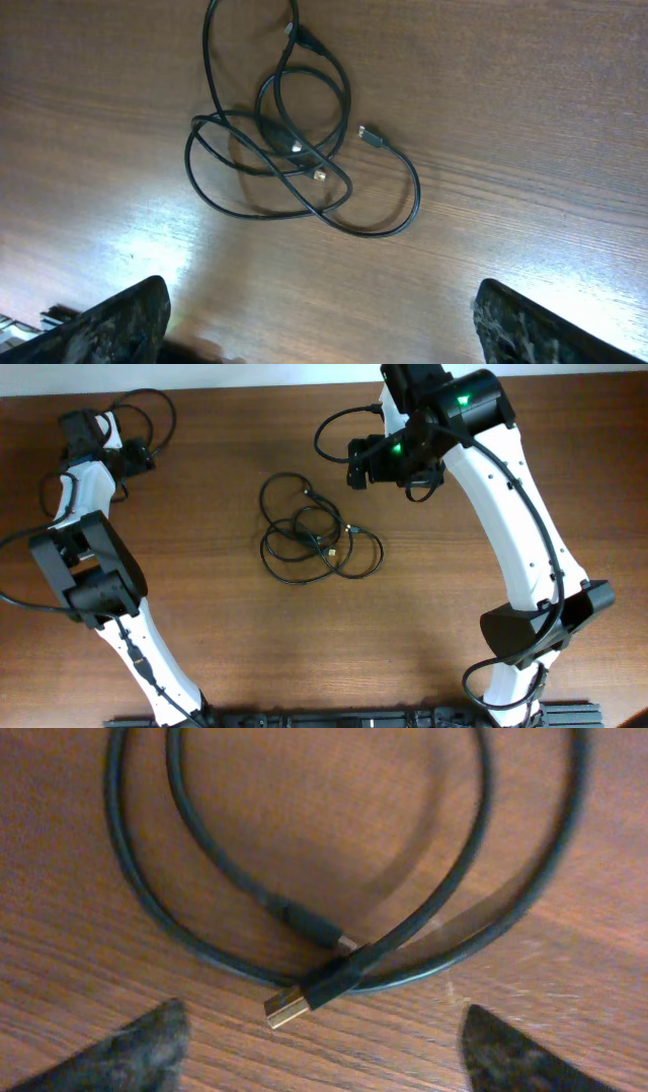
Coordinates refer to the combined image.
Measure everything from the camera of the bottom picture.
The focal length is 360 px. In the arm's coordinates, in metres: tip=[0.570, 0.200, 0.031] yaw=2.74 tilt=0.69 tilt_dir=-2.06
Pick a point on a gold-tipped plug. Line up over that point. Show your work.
Gold-tipped plug: pixel (285, 1007)
Where the gripper would land: (324, 1012)
Error right in the image ≈ -0.013 m
Error up in the image ≈ 0.001 m
Image right, in the arm's axes = (cos(yaw), sin(yaw)) = (cos(2.74), sin(2.74)) = (-0.920, 0.391)
Image up, in the arm's axes = (-sin(yaw), cos(yaw)) = (-0.391, -0.920)
Move = error right · image right + error up · image up = -0.013 · (-0.920, 0.391) + 0.001 · (-0.391, -0.920) = (0.012, -0.006) m
Goal = tip + move = (0.570, 0.200) + (0.012, -0.006) = (0.582, 0.194) m
Length of the move = √(0.012² + (-0.006)²) = 0.013 m
Lined up before moving (within 0.02 m)? 0.013 < 0.02, so yes
